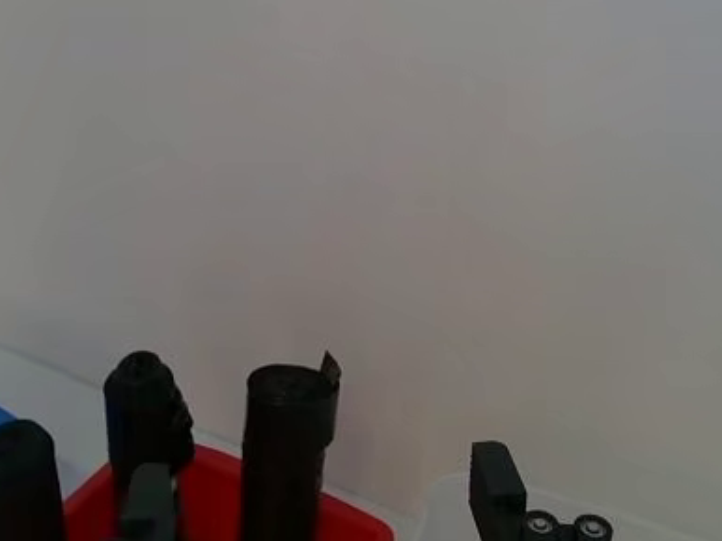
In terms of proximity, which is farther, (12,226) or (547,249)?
(12,226)

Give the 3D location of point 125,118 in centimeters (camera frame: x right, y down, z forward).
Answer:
(-16.3, -10.5, 49.4)

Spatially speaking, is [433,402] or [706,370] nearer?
[706,370]

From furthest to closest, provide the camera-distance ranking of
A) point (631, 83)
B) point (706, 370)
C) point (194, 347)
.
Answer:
point (194, 347) > point (706, 370) > point (631, 83)

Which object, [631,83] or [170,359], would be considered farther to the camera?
[170,359]

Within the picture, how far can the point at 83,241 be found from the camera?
557 mm

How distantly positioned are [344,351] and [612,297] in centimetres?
17.7

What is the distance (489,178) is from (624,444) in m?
0.179

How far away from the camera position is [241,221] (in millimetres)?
492

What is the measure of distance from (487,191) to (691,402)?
0.162 metres

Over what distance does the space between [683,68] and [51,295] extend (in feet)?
1.607

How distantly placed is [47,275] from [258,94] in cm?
26.5

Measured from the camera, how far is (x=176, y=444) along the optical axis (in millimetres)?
382

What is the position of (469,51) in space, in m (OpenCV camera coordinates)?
(0.057, -0.116, 0.391)

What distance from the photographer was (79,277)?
573 mm

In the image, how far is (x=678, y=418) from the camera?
429 millimetres

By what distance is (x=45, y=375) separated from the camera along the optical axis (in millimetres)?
618

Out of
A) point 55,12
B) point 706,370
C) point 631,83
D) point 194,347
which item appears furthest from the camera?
point 194,347

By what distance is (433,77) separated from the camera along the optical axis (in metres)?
0.403

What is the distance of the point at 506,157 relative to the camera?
0.407 m

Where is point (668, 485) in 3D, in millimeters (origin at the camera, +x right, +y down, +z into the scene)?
(179, 126, 448)

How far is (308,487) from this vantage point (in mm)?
390

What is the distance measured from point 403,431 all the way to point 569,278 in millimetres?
163
